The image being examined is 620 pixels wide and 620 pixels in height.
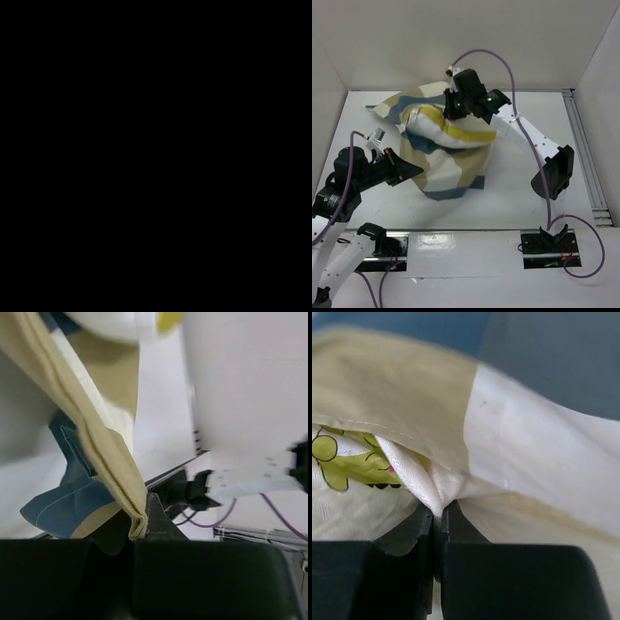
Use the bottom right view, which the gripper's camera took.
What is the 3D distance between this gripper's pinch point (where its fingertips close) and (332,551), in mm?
117

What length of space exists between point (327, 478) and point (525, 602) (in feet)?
0.400

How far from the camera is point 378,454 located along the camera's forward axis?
0.406 feet

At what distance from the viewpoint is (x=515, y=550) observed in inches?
1.32

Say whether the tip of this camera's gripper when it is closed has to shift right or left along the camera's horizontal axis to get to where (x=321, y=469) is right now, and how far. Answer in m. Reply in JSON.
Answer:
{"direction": "left", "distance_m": 0.059}

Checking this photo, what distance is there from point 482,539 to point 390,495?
67 mm

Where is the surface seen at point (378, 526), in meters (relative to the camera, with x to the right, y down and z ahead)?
(-0.044, 0.030, 0.125)

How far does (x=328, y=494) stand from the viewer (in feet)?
0.403

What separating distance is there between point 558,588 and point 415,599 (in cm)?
4.6

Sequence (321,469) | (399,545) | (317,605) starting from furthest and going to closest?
(321,469) > (399,545) > (317,605)

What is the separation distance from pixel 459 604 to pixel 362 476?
11.1 centimetres

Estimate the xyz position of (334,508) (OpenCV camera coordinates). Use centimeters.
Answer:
(-6.6, 2.1, 12.2)

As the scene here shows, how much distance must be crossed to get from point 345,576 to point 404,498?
0.334 feet

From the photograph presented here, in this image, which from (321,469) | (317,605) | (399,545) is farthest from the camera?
(321,469)

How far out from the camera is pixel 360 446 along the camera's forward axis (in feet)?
0.409

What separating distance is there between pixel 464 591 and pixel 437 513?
0.249ft

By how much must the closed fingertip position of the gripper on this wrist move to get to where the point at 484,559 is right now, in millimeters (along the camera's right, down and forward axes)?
(17, -6, -116)

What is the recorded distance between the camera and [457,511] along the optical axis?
0.108 m

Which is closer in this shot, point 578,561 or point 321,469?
point 578,561

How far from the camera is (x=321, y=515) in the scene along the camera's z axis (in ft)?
0.390

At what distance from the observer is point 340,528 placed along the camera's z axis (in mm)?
120

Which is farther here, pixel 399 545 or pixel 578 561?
pixel 399 545

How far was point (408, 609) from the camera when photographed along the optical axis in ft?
0.196

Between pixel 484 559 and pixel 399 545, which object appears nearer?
pixel 484 559

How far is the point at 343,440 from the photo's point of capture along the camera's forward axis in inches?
4.96

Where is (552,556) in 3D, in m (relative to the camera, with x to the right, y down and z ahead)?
(0.011, 0.012, 0.033)
